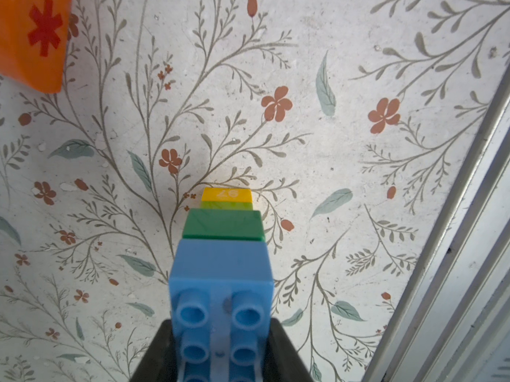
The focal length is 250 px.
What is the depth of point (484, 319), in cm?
19.6
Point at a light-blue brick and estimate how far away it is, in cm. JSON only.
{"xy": [222, 273], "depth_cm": 7.5}
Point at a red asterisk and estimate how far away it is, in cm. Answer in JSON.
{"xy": [48, 22], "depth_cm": 11.4}
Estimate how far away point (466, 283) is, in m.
0.183
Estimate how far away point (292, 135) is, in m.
0.145
